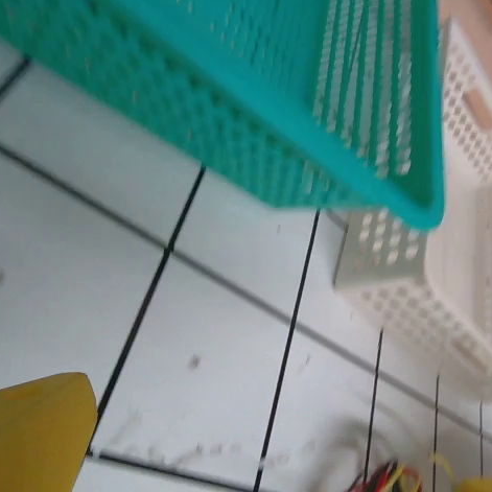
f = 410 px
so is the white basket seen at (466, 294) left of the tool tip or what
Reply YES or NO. NO.
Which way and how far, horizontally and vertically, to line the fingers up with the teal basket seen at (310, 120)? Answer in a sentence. Aligning the claw with the teal basket seen at (310, 120) in the gripper frame takes 0.2 inches to the right and 1.7 inches up.
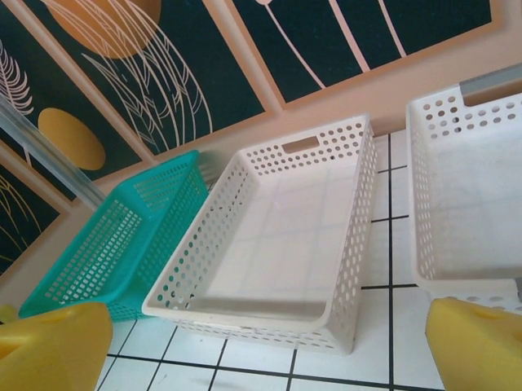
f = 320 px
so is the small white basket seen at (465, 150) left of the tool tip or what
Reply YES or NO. NO.
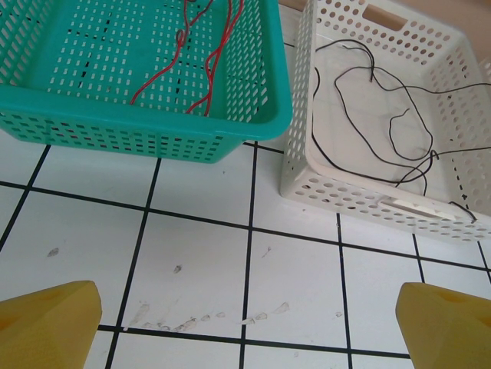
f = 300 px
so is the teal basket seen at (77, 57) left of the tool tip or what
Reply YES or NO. YES.
